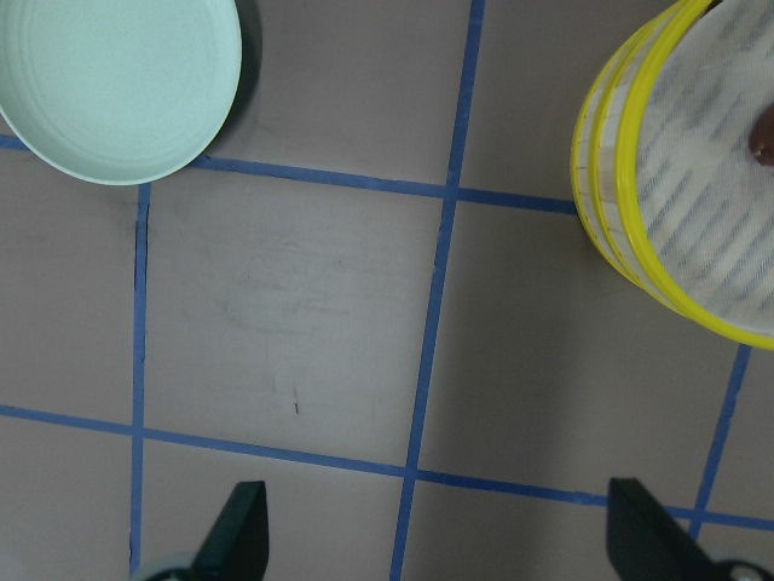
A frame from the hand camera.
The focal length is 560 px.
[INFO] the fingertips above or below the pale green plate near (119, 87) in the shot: below
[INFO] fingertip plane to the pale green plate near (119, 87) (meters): 0.288
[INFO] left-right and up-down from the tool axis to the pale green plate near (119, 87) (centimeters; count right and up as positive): [-22.0, 18.5]
